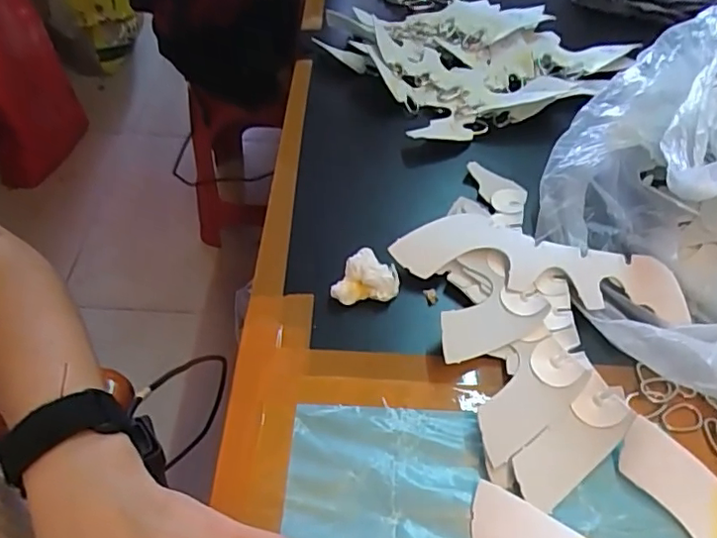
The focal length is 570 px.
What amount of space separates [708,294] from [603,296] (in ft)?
0.237

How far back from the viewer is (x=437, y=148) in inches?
20.69

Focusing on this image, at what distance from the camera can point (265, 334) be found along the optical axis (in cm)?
41.2

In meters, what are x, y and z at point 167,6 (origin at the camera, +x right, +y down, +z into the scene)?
(-0.304, -0.418, 0.924)

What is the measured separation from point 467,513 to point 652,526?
11.0 centimetres

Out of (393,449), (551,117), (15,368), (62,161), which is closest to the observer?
(15,368)

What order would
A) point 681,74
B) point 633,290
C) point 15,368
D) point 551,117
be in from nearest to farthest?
1. point 15,368
2. point 633,290
3. point 681,74
4. point 551,117

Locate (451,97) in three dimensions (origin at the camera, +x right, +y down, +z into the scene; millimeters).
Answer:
(93, -171, 574)

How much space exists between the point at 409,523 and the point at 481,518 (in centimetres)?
4.3

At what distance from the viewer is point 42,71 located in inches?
55.02

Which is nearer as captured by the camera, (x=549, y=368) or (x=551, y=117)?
(x=549, y=368)

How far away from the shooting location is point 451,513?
33.8 centimetres

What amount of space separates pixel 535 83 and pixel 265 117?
57.5 centimetres

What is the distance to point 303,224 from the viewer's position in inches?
23.42

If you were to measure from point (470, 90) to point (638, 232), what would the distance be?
0.215 metres

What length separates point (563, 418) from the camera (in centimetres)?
36.9

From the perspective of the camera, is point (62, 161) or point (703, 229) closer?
point (703, 229)

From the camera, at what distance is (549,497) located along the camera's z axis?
0.342 metres

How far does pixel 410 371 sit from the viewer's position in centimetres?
39.7

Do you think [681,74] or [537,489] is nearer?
[537,489]

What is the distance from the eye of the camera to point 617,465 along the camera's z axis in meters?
0.355

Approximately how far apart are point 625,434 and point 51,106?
1504 mm

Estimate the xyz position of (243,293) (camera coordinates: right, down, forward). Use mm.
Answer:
(-207, 45, 1028)
